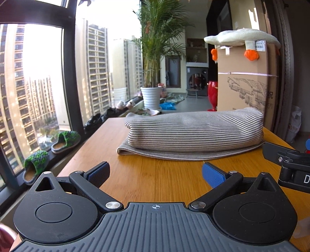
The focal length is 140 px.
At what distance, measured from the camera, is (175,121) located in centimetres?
28.0

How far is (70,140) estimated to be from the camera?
86.4 cm

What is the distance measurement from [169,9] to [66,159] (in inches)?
92.18

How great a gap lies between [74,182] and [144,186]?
0.142m

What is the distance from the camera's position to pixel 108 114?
4.754 feet

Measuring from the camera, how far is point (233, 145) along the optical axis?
0.253m

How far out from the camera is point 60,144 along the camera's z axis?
0.832 metres

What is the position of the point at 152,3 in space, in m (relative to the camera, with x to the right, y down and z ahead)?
(-0.040, -1.918, 1.630)

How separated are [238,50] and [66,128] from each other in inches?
54.38

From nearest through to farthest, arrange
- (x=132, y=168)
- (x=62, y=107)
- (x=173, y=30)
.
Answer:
(x=132, y=168)
(x=62, y=107)
(x=173, y=30)

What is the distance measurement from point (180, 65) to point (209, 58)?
0.871 m

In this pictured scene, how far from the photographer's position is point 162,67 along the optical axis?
12.858 ft

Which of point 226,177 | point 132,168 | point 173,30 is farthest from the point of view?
point 173,30

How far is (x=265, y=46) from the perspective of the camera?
0.520 metres

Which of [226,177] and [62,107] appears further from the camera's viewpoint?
[62,107]

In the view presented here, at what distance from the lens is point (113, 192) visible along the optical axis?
191 mm

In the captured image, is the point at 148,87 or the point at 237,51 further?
the point at 148,87

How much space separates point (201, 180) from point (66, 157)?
91.6 cm

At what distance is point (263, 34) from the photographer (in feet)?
1.669

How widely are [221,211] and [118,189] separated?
0.577ft

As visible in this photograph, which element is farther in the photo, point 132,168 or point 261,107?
point 261,107

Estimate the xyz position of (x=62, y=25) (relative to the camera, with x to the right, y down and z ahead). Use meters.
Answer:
(-0.671, -0.741, 0.683)

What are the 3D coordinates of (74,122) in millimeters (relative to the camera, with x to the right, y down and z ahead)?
(-629, -39, 999)
